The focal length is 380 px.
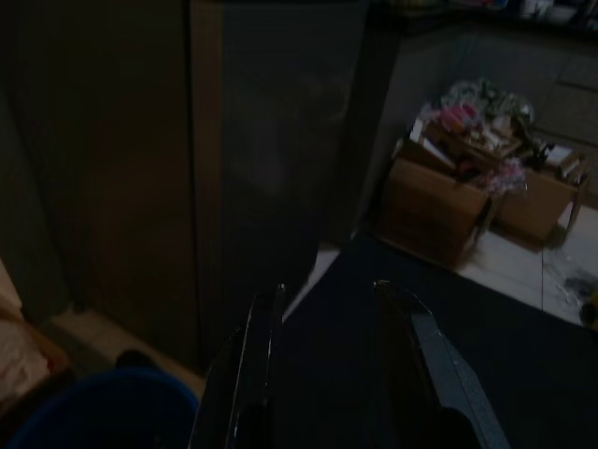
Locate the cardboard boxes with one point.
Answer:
(458, 200)

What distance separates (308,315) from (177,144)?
27.08 inches

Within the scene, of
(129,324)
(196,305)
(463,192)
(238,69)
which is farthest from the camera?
(463,192)

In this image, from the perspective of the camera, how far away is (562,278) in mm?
1343

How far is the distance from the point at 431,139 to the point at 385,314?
1.309 m

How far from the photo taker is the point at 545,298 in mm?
1260

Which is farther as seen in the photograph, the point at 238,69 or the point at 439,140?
the point at 439,140

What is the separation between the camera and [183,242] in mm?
660

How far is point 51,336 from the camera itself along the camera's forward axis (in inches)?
36.60

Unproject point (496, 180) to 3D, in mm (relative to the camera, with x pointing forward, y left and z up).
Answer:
(1244, -649, 133)

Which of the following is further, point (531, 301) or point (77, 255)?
point (531, 301)

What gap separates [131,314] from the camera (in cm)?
89.4

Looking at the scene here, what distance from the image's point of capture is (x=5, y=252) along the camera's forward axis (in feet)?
2.716

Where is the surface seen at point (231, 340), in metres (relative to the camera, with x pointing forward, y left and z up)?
(0.084, 0.015, -0.027)

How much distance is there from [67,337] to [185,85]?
76.4 centimetres

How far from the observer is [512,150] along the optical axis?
129.6cm

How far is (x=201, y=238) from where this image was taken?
63.2 cm

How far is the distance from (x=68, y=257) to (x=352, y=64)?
2.646 ft
